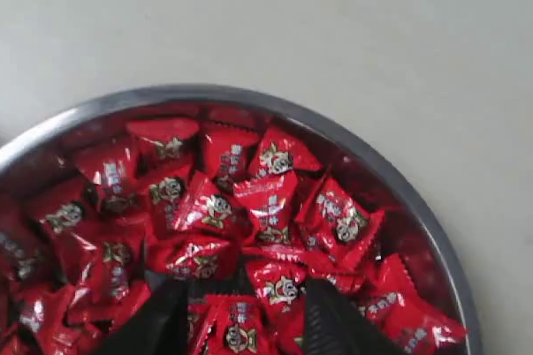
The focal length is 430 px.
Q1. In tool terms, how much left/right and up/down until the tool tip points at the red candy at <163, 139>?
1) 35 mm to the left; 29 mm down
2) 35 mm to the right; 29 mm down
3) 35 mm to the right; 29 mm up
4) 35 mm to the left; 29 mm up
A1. 4) 35 mm to the left; 29 mm up

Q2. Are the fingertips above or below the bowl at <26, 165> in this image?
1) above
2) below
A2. 2) below

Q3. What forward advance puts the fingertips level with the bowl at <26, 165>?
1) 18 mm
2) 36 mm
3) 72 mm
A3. 3) 72 mm

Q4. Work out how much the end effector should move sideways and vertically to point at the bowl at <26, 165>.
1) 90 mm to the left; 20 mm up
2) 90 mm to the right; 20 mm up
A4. 1) 90 mm to the left; 20 mm up

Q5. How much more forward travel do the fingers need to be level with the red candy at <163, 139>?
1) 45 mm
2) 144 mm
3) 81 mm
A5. 3) 81 mm

